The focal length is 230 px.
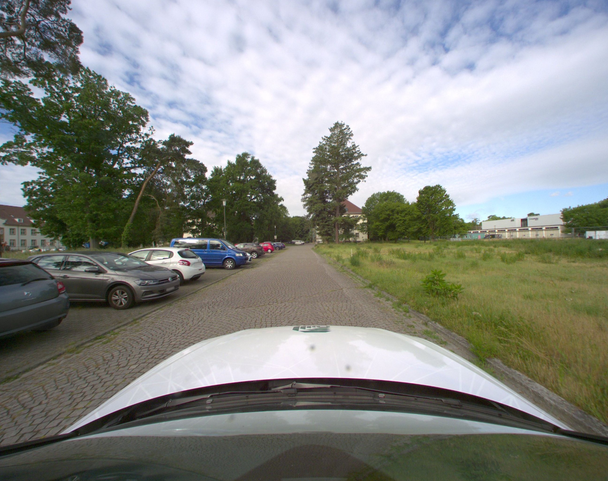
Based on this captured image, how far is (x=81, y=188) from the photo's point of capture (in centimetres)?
3211

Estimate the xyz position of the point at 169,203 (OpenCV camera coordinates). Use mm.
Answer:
(-23065, -5831, 37664)

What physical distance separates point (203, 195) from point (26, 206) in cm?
3579

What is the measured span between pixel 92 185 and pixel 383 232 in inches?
2304

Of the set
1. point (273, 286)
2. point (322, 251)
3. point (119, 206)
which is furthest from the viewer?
point (119, 206)

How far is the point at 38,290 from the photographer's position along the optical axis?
153 inches

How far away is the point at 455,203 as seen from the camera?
41.9 meters

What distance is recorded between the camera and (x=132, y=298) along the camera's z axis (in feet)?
19.0

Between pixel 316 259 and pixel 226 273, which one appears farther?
pixel 316 259

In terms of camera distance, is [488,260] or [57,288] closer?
[57,288]

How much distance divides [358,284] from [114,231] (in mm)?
41909

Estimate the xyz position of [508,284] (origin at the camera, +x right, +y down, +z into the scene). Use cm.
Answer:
(580, 130, 661)

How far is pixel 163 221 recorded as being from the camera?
36.3m

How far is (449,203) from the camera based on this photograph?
41.3 meters

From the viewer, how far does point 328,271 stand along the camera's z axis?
11315 millimetres

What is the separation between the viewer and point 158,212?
36906mm

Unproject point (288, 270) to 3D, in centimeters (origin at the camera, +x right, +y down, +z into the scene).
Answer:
(-103, 163, 1189)

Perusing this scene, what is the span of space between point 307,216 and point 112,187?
39.0 meters

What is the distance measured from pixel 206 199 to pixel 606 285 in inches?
2225

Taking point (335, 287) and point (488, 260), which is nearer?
point (335, 287)

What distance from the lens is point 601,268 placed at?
8878 millimetres

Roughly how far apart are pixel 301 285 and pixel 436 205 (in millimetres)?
41950

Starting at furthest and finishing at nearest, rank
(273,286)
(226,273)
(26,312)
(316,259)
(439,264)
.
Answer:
(316,259) → (226,273) → (439,264) → (273,286) → (26,312)
